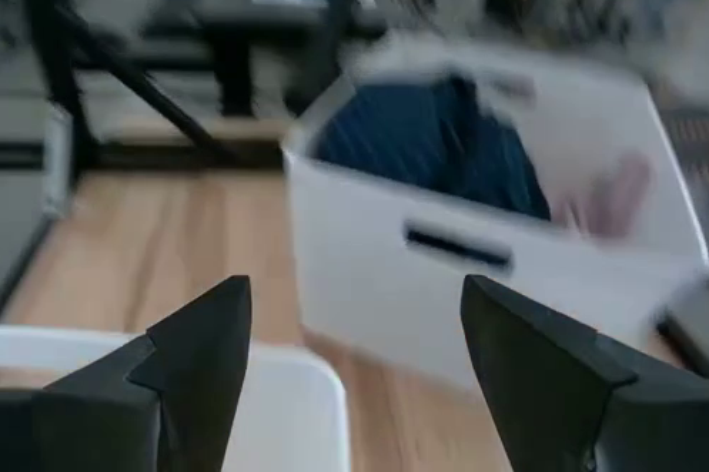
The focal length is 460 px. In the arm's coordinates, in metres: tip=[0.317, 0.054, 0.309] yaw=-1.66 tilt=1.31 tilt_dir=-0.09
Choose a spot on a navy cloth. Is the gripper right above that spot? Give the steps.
Navy cloth: pixel (411, 134)
Where the gripper would land: below the picture
Error right in the picture ≈ 0.074 m
Error up in the picture ≈ 0.280 m
Picture right, in the arm's axes = (cos(yaw), sin(yaw)) = (cos(-1.66), sin(-1.66)) = (-0.089, -0.996)
Picture up, in the arm's axes = (-sin(yaw), cos(yaw)) = (0.996, -0.089)
Move = error right * picture right + error up * picture up = 0.074 * (-0.089, -0.996) + 0.280 * (0.996, -0.089) = (0.272, -0.099) m
New position = tip + move = (0.317, 0.054) + (0.272, -0.099) = (0.589, -0.045) m
Length of the move = sqrt(0.272^2 + (-0.099)^2) = 0.289 m
Lined up (within 0.02 m)? 0.289 >= 0.02, so no
